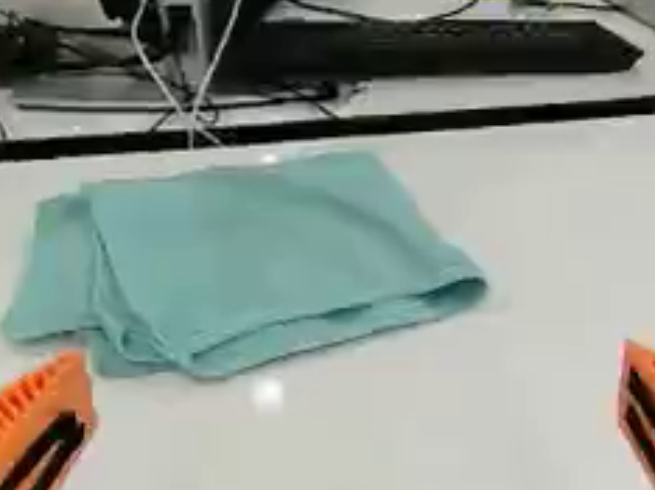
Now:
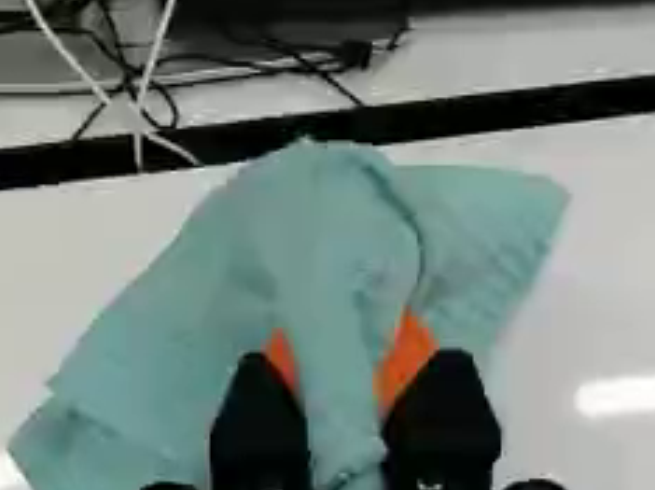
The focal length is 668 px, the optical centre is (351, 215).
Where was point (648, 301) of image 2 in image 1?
[502, 200]
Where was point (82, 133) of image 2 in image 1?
[156, 128]
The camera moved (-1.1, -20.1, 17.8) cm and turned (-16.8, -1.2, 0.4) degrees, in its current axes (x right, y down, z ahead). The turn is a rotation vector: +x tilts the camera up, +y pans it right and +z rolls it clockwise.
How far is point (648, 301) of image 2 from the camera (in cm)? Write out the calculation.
Same point in image 1: (502, 200)
Lens distortion: small
With the camera's turn undone = (502, 200) rotated by (16.8, 1.2, -0.4) degrees = (524, -5)
Parallax in y = -5 - 301 = -306 px
Pixels from centre = -5 - 215 = -220 px
Depth = (focal length × move down - pixels from centre × move ahead) / parallax = (668 × (-20.1) - (-220) × 17.8) / (-306) = (-13426.8 - (-3916)) / (-306) = -9510.8 / (-306) = 31.1 cm
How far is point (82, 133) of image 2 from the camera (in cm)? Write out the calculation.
Same point in image 1: (156, 128)
Lens distortion: small
With the camera's turn undone = (156, 128) rotated by (16.8, 1.2, -0.4) degrees = (154, -83)
Parallax in y = -83 - 133 = -216 px
Pixels from centre = -83 - 215 = -298 px
Depth = (focal length × move down - pixels from centre × move ahead) / parallax = (668 × (-20.1) - (-298) × 17.8) / (-216) = (-13426.8 - (-5304.4)) / (-216) = -8122.4 / (-216) = 37.6 cm
